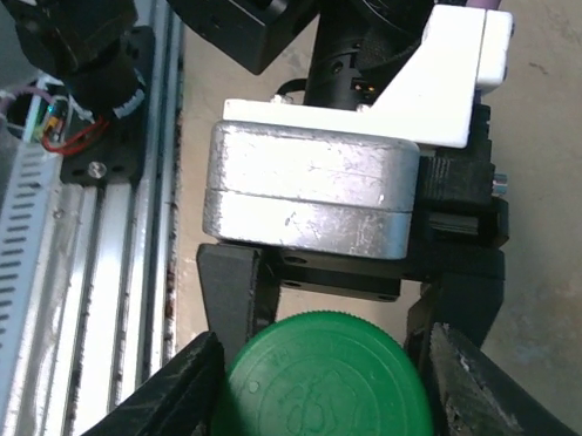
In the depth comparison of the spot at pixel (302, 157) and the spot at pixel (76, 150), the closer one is the spot at pixel (302, 157).
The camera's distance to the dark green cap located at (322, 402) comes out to 81 mm.
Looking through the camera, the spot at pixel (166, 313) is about 368 mm away.
